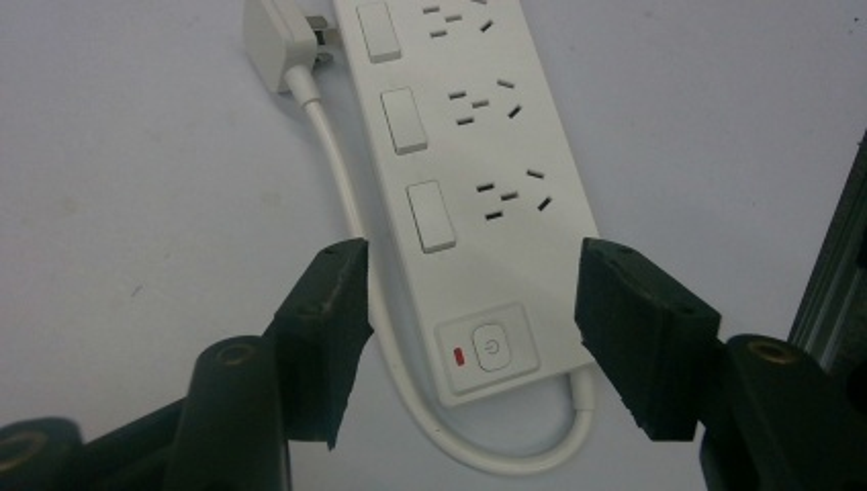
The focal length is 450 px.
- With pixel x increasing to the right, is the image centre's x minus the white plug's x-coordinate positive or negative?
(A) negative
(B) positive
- B
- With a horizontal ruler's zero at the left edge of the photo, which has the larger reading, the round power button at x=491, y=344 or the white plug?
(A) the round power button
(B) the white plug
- A
